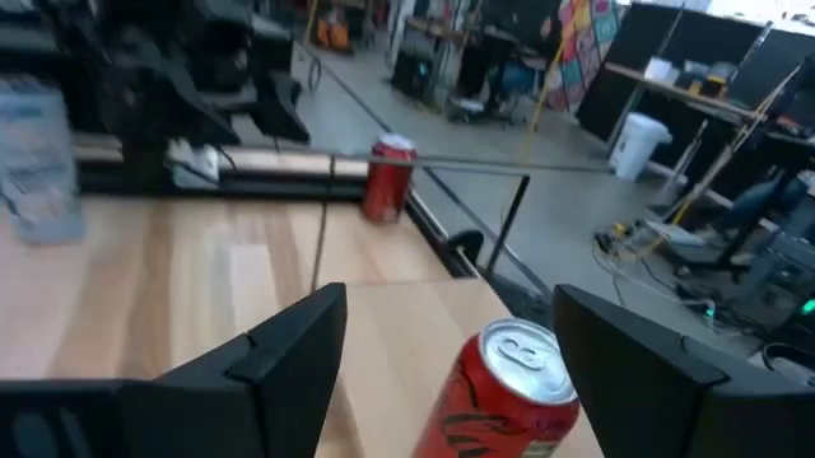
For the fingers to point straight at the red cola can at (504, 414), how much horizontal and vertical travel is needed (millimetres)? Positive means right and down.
[32, 89]
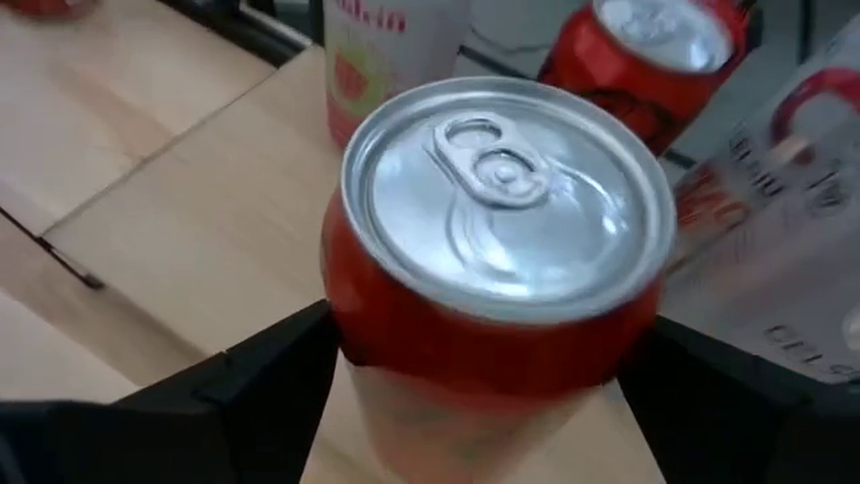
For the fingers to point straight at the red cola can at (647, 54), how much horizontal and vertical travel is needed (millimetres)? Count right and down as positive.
[61, -64]
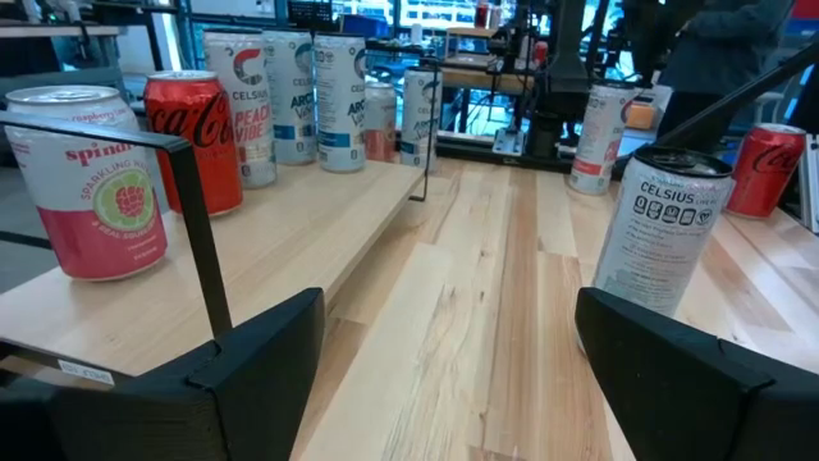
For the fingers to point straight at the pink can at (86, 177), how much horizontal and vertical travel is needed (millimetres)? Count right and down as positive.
[-201, -5]
